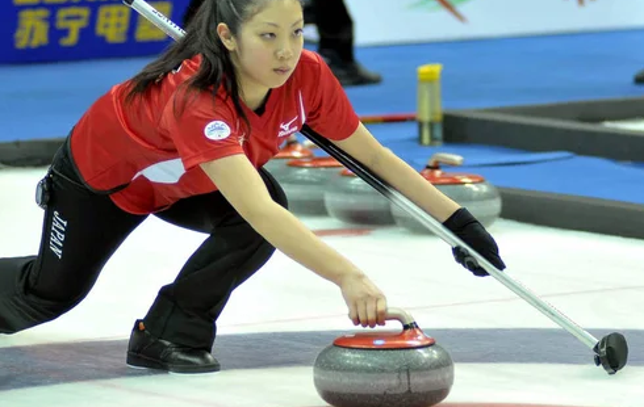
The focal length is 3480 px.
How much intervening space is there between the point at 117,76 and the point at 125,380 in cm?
1262

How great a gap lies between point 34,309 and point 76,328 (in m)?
0.49

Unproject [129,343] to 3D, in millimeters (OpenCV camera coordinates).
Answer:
(-396, 288, 7159)

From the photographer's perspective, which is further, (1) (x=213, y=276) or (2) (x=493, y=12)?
(2) (x=493, y=12)

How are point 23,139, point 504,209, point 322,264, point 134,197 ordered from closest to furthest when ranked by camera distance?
point 322,264 < point 134,197 < point 504,209 < point 23,139

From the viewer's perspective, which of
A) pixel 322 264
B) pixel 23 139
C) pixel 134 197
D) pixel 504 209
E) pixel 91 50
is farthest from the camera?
pixel 91 50

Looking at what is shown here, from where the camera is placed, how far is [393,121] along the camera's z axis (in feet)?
51.6

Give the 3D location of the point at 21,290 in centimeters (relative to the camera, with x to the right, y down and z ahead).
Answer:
(-64, 19, 747)

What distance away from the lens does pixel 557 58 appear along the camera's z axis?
21.1 metres

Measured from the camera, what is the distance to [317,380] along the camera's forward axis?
6165 mm

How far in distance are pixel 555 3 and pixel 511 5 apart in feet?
1.43

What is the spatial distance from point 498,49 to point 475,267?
15.7 meters

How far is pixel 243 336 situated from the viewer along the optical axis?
766 centimetres

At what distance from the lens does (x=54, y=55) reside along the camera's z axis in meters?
21.5

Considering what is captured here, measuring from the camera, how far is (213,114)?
6362 millimetres

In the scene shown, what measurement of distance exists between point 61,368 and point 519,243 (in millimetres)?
3303

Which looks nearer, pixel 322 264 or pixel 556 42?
pixel 322 264

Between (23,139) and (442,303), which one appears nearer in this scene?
(442,303)

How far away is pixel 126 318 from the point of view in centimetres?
813

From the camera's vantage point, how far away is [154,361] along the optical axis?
7.01 m

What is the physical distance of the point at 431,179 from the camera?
1040 cm

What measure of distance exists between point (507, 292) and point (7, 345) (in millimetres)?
1552

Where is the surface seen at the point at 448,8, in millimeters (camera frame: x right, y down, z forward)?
(847, -1304, 23251)
